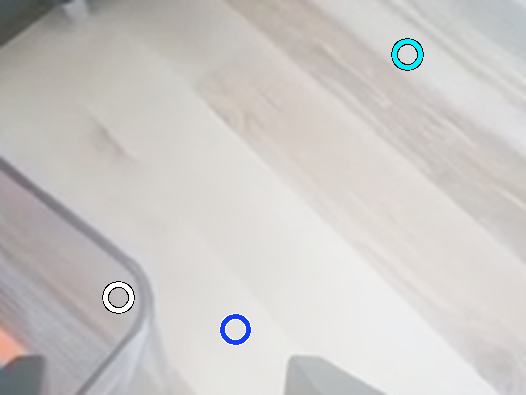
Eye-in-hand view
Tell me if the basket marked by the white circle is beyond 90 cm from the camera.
No
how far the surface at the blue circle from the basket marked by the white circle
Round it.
5 cm
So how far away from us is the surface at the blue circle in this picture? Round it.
36 cm
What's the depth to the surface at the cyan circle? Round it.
42 cm
